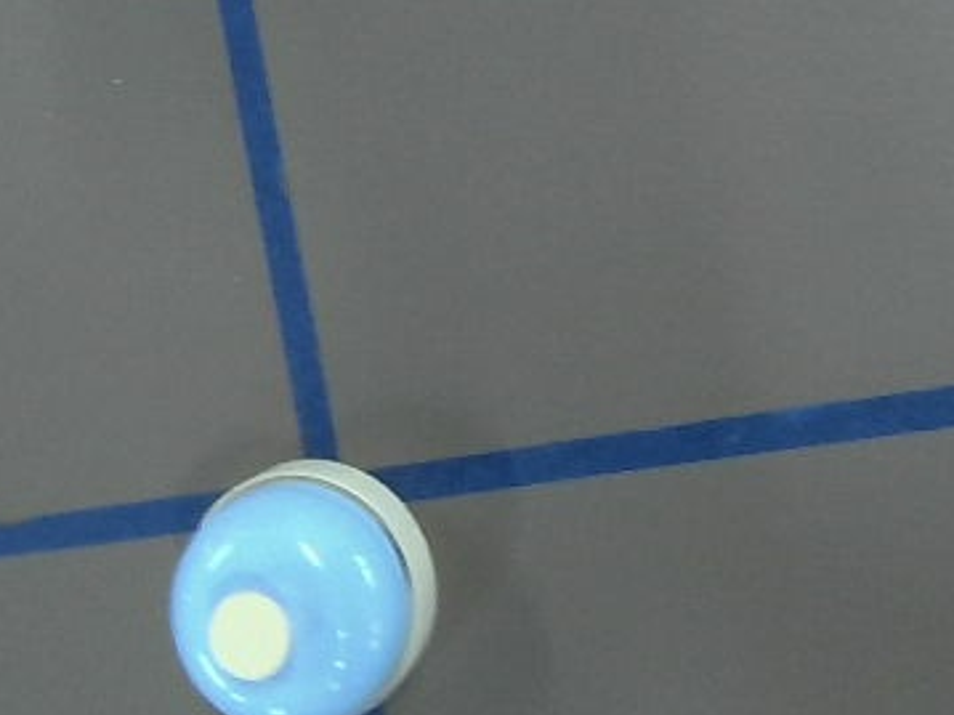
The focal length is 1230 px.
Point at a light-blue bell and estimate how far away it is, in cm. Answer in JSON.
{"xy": [301, 602], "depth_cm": 28.6}
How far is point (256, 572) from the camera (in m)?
0.288
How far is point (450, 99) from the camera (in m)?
0.321
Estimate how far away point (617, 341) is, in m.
0.311
